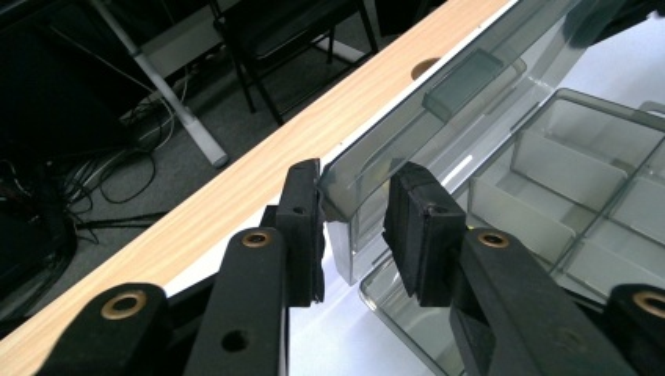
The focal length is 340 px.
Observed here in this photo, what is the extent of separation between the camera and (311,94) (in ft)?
4.87

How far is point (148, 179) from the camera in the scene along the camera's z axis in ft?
4.68

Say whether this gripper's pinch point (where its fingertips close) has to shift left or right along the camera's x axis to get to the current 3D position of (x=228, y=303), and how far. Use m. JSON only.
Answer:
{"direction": "left", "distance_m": 0.027}

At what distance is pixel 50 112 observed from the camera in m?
1.22

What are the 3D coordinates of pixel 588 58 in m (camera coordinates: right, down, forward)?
(0.224, -0.113, 0.295)

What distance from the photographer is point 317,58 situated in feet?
5.39

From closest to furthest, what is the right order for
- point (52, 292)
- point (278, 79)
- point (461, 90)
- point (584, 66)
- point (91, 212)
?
point (461, 90) < point (584, 66) < point (52, 292) < point (91, 212) < point (278, 79)

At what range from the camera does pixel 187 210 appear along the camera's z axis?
35.2 cm

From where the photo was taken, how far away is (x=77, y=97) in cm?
118.3

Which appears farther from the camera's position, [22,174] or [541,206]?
[22,174]

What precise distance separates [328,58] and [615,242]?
1.53 meters

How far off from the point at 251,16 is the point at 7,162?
1167 millimetres

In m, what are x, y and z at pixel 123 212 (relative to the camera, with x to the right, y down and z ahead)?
(-0.831, 0.096, 1.343)

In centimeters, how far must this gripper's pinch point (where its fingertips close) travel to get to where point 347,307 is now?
13.8

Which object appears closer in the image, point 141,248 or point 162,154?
point 141,248

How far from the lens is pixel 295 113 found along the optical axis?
143.5 cm

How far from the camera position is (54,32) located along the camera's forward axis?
119.3 centimetres

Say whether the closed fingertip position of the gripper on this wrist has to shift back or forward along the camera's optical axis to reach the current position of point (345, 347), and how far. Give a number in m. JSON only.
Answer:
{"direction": "forward", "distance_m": 0.099}

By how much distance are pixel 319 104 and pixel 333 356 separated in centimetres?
27.8

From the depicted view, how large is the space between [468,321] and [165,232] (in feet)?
1.09

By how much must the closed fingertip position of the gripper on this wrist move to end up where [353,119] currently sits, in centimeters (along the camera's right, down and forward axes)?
(1.3, -7.5, 25.6)

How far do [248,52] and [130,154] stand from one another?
2.985ft

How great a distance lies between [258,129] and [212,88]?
1.606ft

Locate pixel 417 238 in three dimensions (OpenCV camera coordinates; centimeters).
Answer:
(2.1, 1.2, 8.2)

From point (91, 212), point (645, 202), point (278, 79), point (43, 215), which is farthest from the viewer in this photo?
point (278, 79)

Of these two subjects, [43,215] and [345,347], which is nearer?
[345,347]

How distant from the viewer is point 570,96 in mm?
229
